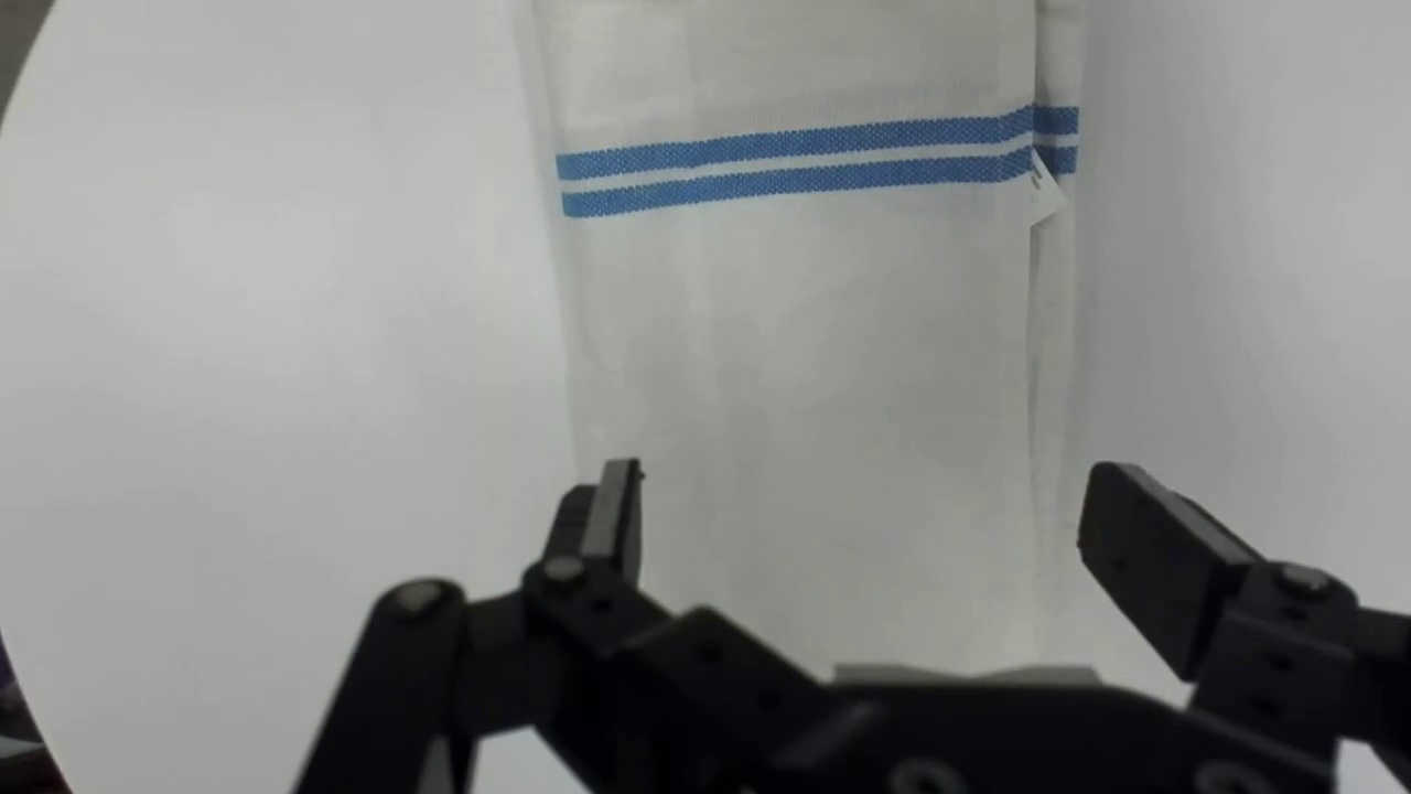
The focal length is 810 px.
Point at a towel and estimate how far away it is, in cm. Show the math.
Position in the image: (806, 251)
Endpoints: (568, 336), (1044, 336)
Span in the image = 1044 − 568 = 476 px
True span ≈ 20.4 cm
Depth = focal length × true span ÷ span in the image = 810 × 20.4 ÷ 476 = 34.7 cm
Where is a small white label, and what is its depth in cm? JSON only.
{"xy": [1051, 202], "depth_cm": 31.6}
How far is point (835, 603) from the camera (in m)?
0.382
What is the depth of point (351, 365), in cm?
38.7
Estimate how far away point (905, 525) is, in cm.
36.5
